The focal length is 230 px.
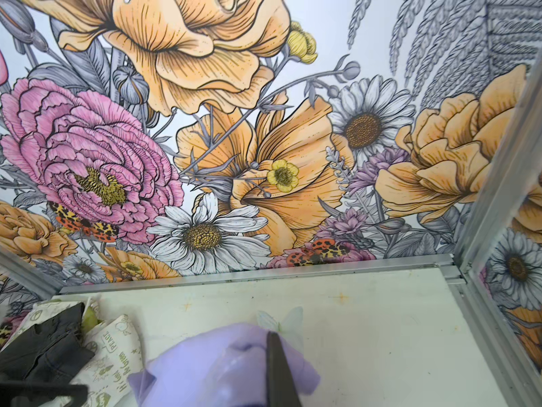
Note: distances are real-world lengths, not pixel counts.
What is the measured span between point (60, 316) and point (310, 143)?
76.6 cm

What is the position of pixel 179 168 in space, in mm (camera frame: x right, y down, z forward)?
(-171, -60, 424)

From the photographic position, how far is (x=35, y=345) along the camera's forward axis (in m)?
0.51

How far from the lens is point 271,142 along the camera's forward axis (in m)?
0.38

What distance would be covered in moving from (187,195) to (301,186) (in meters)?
0.23

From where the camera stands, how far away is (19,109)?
0.38 m

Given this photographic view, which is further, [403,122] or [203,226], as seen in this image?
[203,226]

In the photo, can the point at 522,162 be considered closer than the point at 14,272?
Yes

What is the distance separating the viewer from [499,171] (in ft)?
1.20

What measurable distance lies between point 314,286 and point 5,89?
0.64 m

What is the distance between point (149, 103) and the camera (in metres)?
0.36

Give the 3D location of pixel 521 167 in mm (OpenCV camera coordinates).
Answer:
(364, -48, 344)

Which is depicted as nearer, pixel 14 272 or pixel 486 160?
pixel 486 160

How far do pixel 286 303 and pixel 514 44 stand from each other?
507mm

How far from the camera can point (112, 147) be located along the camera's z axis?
0.41m

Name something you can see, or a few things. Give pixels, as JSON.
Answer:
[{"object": "cloth", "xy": [220, 366]}]

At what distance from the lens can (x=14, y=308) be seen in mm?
657

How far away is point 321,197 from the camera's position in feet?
1.45
